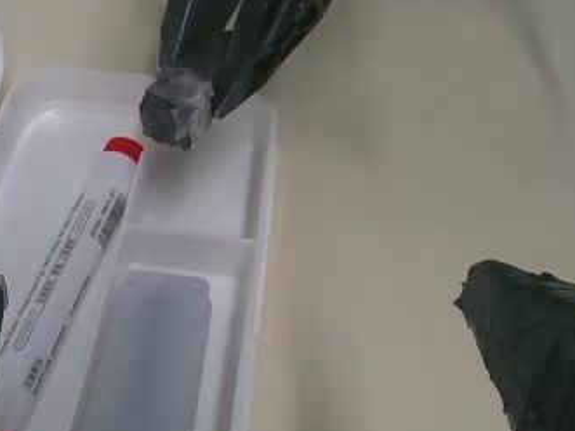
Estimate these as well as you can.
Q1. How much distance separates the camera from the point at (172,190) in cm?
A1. 21.6cm

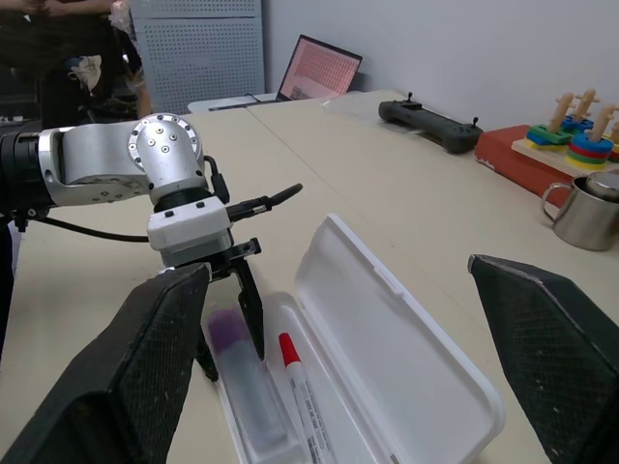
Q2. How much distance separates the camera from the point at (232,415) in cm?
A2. 27.7cm

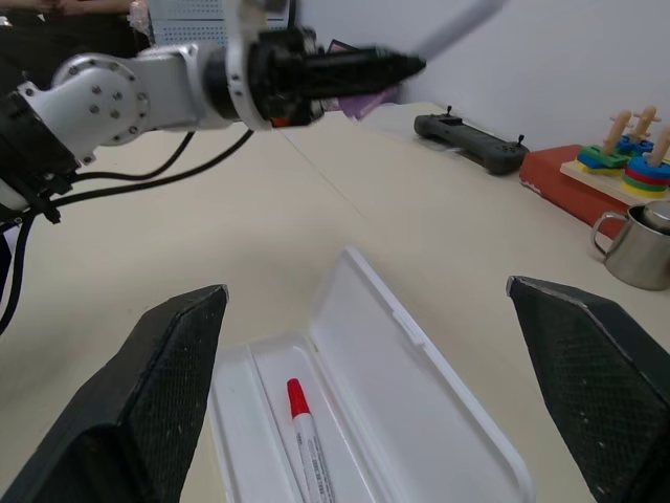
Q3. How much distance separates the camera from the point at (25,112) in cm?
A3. 24.3cm

